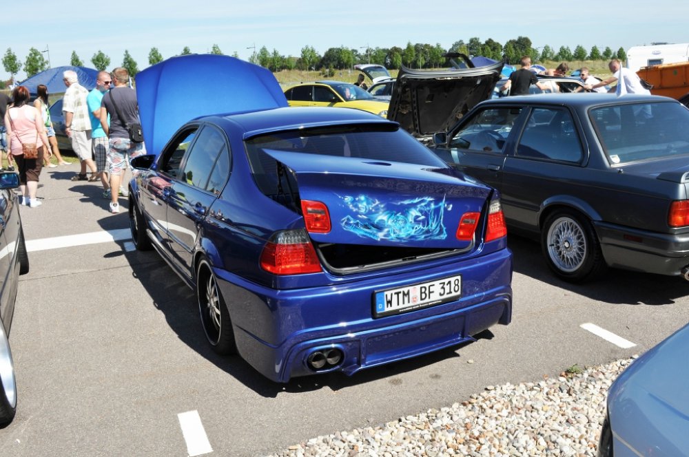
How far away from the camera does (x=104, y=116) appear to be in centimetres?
966

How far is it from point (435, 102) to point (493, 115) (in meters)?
2.02

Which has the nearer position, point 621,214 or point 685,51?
point 621,214

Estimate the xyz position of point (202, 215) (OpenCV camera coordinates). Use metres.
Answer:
(-0.94, -0.08, 4.25)

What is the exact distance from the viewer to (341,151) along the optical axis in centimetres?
416

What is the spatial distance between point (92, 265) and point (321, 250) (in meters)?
3.92

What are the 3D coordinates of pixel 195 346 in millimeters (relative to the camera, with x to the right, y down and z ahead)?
(-1051, 833, 4520)

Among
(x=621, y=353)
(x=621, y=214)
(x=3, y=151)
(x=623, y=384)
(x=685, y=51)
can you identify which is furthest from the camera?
(x=685, y=51)

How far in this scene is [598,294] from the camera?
525 centimetres

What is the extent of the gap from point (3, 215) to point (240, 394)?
8.20 feet

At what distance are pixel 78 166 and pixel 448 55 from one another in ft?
32.0

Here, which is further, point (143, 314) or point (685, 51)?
point (685, 51)

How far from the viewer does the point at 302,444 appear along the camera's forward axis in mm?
3232

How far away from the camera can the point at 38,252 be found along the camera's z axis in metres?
7.27

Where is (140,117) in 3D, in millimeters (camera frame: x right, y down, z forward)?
(-2503, -1363, 7855)

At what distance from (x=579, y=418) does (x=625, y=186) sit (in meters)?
2.22

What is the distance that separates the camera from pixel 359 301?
3.43 metres

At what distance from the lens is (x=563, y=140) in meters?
5.61

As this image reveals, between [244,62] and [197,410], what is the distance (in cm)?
593

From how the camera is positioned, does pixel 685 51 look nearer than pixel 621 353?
No

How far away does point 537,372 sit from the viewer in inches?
155

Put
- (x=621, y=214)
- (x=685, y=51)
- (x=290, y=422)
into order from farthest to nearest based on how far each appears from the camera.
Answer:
(x=685, y=51) → (x=621, y=214) → (x=290, y=422)

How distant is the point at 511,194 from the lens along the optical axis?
603 centimetres
